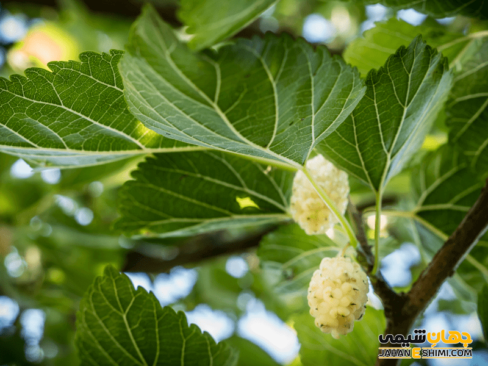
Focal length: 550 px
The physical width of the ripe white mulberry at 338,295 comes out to 1.8 centimetres.
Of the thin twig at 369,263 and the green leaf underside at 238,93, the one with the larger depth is the thin twig.
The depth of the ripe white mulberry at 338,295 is 16.2 centimetres.
